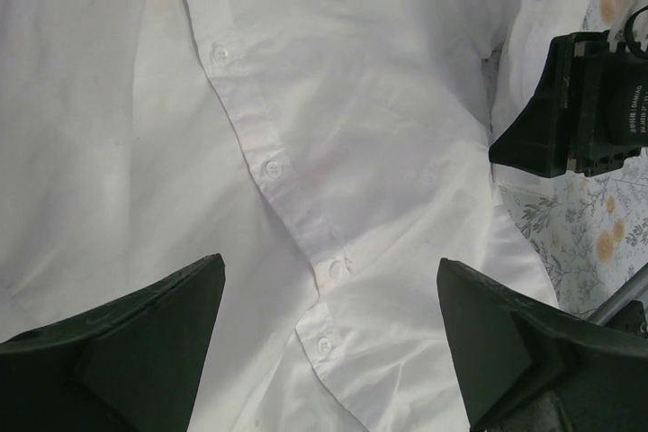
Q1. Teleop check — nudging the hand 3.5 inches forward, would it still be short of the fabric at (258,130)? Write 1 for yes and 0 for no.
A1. 1

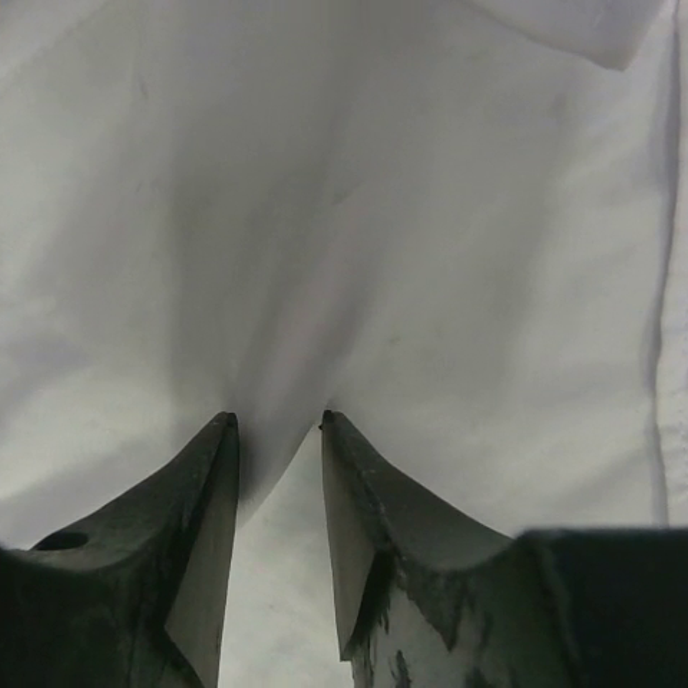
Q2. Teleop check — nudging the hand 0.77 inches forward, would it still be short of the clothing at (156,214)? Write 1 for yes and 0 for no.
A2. 1

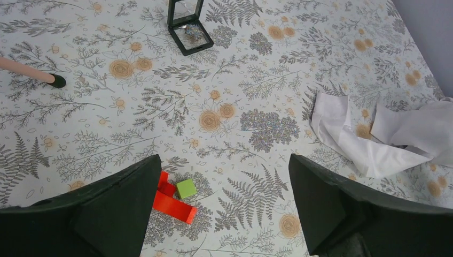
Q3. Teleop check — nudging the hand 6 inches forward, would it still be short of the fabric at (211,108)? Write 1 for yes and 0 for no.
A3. 1

